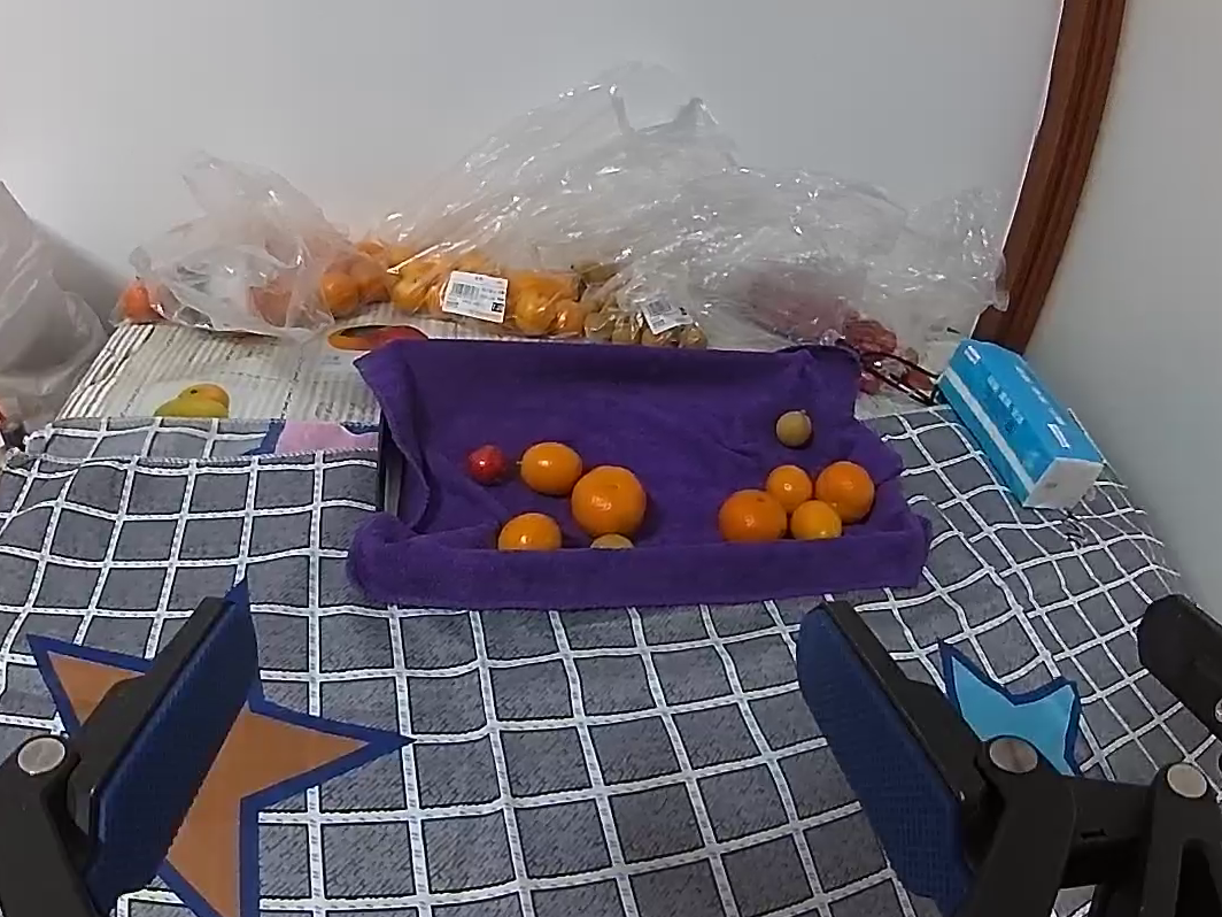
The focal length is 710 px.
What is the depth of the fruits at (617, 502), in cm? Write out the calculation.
Actual size ≈ 4.3 cm
Edges: (570, 502), (646, 502)
Apparent size = 646 - 570 = 76 px
Depth = focal length × actual size / apparent size = 710 × 4.3 / 76 = 40.2 cm
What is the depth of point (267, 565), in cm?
36.1
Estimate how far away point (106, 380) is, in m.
0.484
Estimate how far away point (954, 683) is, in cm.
33.2
